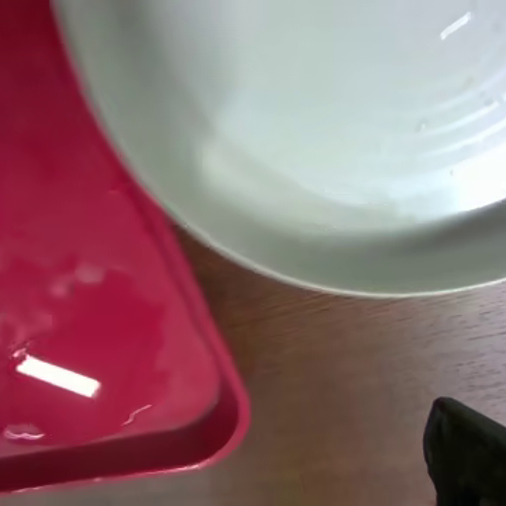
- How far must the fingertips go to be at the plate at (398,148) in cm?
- Approx. 11.3cm.
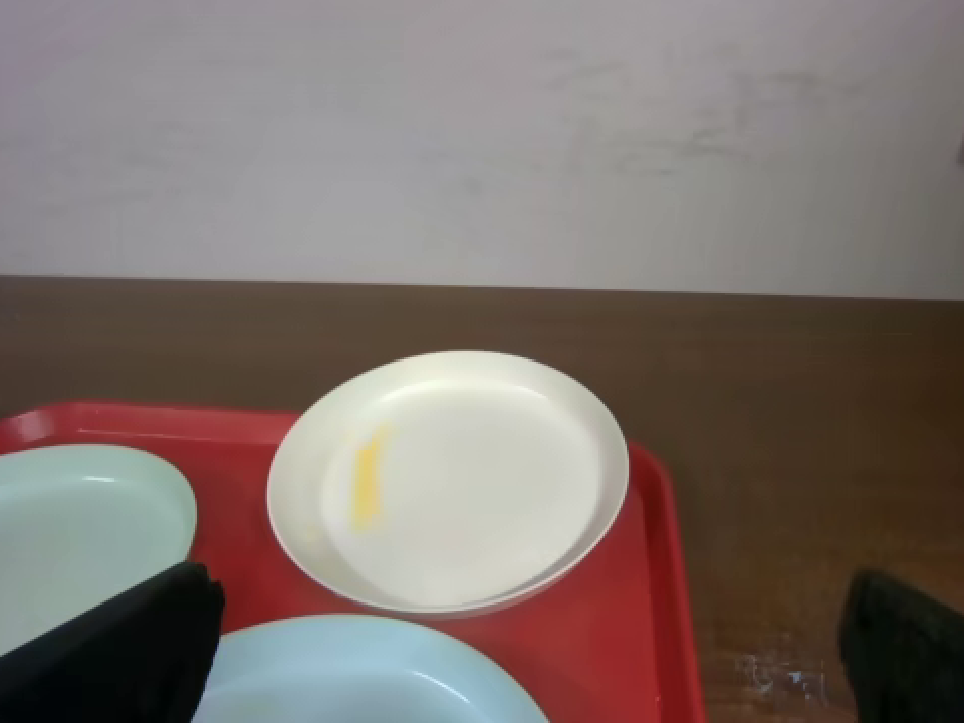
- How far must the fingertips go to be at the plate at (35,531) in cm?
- Approx. 35.4cm.
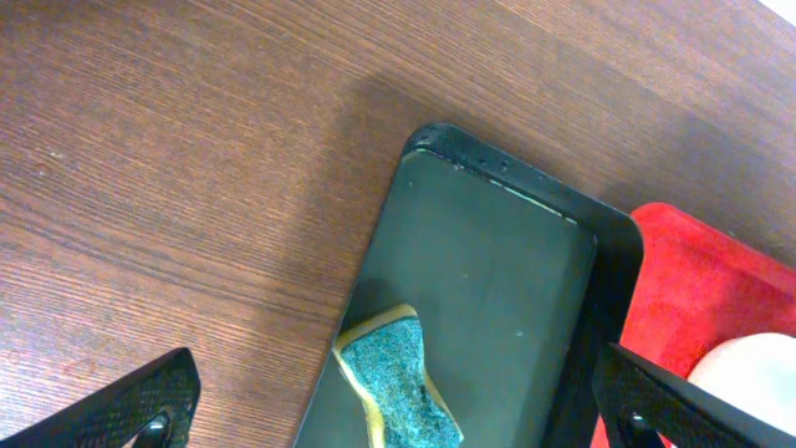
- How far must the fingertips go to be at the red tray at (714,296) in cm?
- Approx. 38.2cm.
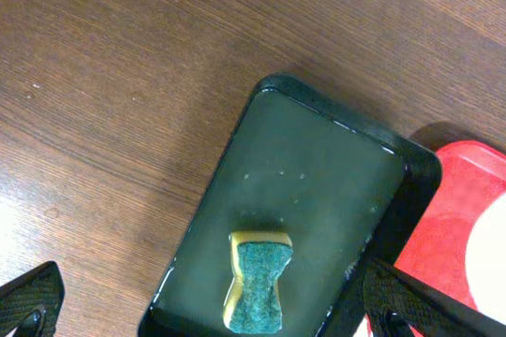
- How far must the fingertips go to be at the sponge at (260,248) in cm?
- Approx. 18.6cm.
